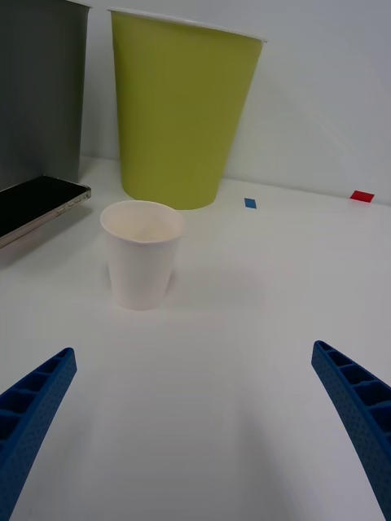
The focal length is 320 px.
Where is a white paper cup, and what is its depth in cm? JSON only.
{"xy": [142, 247], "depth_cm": 24.7}
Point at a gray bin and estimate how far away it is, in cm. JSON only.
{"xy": [42, 57], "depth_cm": 34.7}
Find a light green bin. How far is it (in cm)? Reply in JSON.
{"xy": [179, 103], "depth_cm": 38.4}
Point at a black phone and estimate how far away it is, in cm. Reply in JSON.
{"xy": [19, 210], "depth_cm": 33.7}
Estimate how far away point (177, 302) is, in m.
0.316
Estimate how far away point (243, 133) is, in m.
0.580
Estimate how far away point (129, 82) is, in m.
0.390
